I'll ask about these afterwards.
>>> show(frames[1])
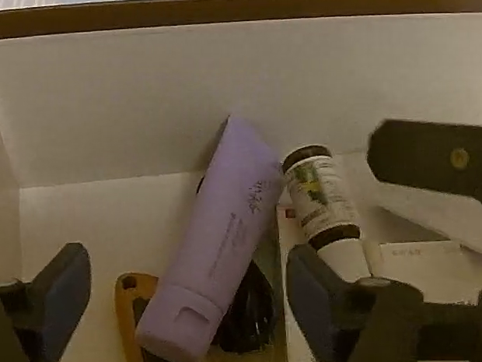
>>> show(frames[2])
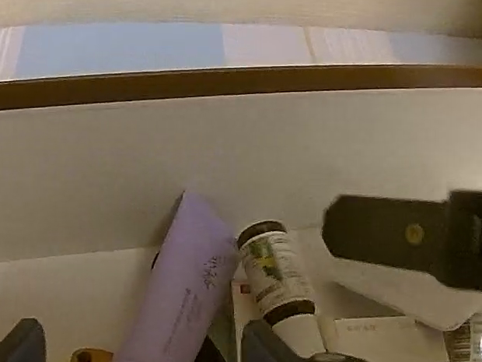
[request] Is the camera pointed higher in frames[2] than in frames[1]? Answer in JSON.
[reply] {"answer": "yes"}
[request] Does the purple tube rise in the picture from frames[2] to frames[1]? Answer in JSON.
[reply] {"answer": "yes"}
